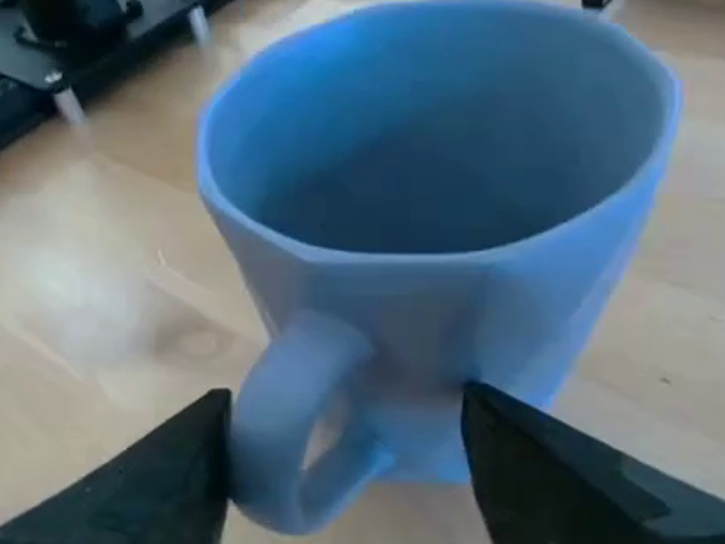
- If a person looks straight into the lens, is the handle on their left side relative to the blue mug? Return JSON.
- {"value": "no"}
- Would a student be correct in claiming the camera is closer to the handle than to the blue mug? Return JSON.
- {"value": "yes"}
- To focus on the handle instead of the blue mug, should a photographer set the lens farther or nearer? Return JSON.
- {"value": "nearer"}
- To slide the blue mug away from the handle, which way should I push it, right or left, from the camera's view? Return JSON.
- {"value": "right"}
